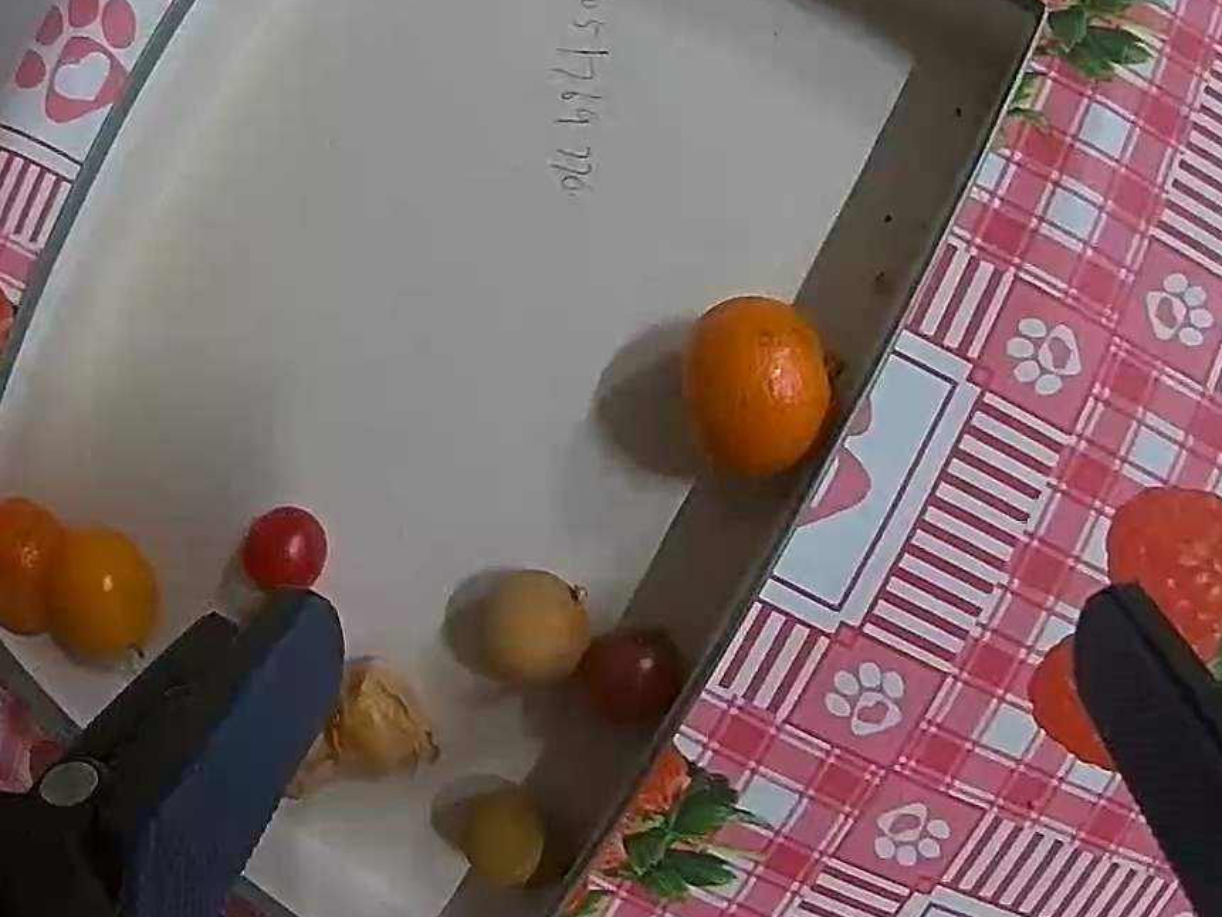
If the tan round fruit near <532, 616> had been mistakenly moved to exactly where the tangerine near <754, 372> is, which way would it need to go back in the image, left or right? left
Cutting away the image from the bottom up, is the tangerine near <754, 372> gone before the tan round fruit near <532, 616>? no
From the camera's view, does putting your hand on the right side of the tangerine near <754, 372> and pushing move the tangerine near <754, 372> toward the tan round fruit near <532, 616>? yes
